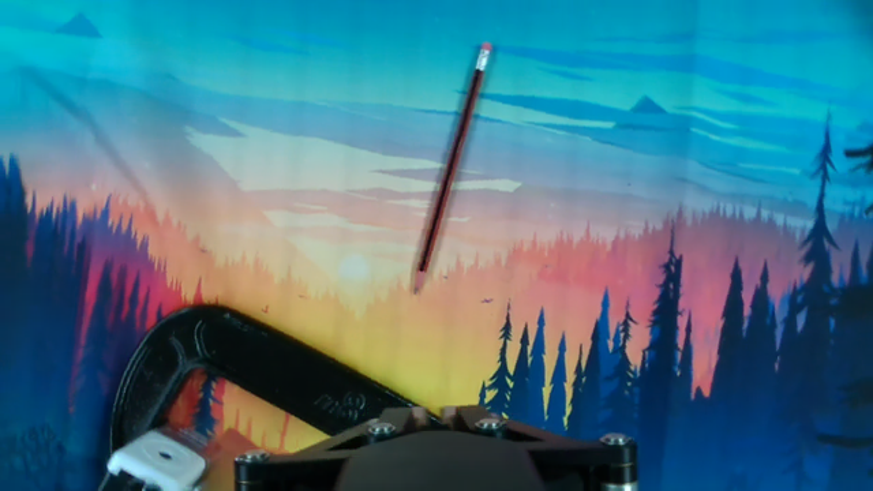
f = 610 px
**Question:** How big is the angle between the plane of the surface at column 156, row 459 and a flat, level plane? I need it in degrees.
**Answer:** 88 degrees

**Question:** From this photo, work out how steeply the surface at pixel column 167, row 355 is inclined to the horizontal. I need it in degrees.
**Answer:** 4 degrees

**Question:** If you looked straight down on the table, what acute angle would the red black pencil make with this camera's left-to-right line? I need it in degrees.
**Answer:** 73 degrees

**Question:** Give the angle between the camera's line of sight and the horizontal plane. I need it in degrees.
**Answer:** 89 degrees

